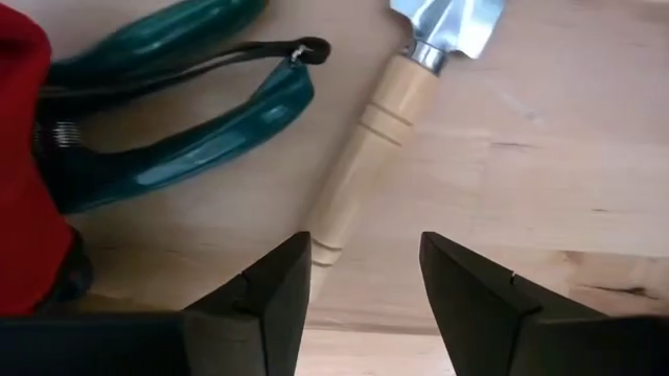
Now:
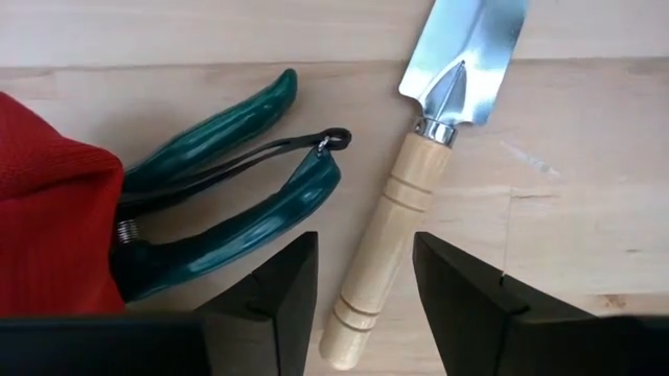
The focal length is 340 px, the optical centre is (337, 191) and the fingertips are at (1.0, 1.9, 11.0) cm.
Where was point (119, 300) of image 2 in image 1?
[54, 211]
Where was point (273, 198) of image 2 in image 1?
[234, 112]
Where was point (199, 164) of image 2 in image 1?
[153, 62]
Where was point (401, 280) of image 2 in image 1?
[368, 216]
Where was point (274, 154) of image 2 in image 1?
[239, 59]
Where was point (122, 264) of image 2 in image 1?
[58, 170]
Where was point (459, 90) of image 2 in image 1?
[457, 10]
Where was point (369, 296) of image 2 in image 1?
[334, 230]
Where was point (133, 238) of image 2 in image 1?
[73, 143]
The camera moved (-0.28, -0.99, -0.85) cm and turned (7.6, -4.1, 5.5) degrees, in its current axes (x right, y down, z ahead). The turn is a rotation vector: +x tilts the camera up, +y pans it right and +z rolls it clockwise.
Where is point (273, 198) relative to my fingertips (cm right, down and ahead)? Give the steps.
Same point in image 1: (234, 112)
Lens distortion: small
Without the rotation = (234, 112) rotated by (-7.6, 4.1, -5.5) degrees = (257, 168)
Parallax in y = 168 - 198 = -30 px
Pixels from centre = 168 - 191 = -23 px
Depth = (focal length * move down - pixels from centre * move ahead) / parallax = (340 * (-0.99) - (-23) * (-0.85)) / (-30) = (-336.6 - 19.55) / (-30) = -356.15 / (-30) = 11.9 cm
Right of the camera = (x - centre x) * depth / focal length = (273 - 337) * 11.9 / 340 = -2.2 cm
Down from the camera = (y - centre y) * depth / focal length = (198 - 191) * 11.9 / 340 = 0.2 cm
From the fingertips = (right, down, depth) - fingertips = (-2.2, 0.2, 11.9) - (1.0, 1.9, 11.0) = (-3.2, -1.7, 0.9) cm
Is that point where the fingertips would close? maybe
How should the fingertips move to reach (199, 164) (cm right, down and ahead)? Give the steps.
Same point in image 1: (153, 62)
Lens distortion: small
Without the rotation = (153, 62) rotated by (-7.6, 4.1, -5.5) degrees = (181, 130)
Parallax in y = 130 - 164 = -34 px
Pixels from centre = 130 - 191 = -61 px
Depth = (focal length * move down - pixels from centre * move ahead) / parallax = (340 * (-0.99) - (-61) * (-0.85)) / (-34) = (-336.6 - 51.85) / (-34) = -388.45 / (-34) = 11.4 cm
Right of the camera = (x - centre x) * depth / focal length = (199 - 337) * 11.4 / 340 = -4.6 cm
Down from the camera = (y - centre y) * depth / focal length = (164 - 191) * 11.4 / 340 = -0.9 cm
From the fingertips = (right, down, depth) - fingertips = (-4.6, -0.9, 11.4) - (1.0, 1.9, 11.0) = (-5.6, -2.8, 0.4) cm
Is that point where the fingertips would close? no
